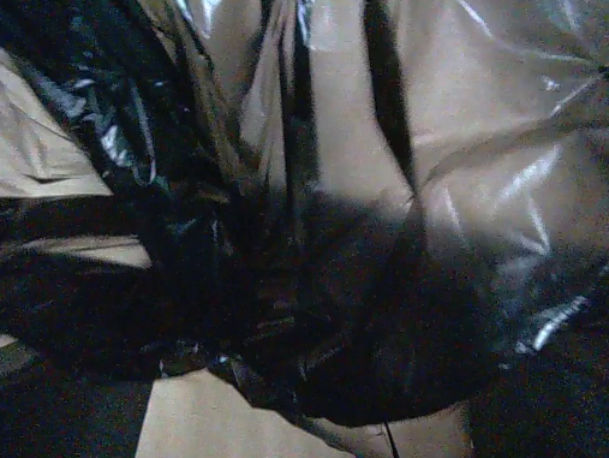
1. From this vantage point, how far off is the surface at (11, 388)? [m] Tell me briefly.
From the lens, the surface at (11, 388) is about 0.072 meters away.
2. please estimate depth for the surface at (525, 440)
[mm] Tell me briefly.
In camera coordinates, the surface at (525, 440) has a depth of 92 millimeters.
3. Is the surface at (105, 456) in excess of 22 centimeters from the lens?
no
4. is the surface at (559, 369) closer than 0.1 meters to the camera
yes
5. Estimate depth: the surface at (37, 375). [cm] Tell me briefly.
The z-distance from the camera to the surface at (37, 375) is 8.0 centimeters.
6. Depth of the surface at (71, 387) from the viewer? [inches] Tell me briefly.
The distance from the camera to the surface at (71, 387) is 3.5 inches.
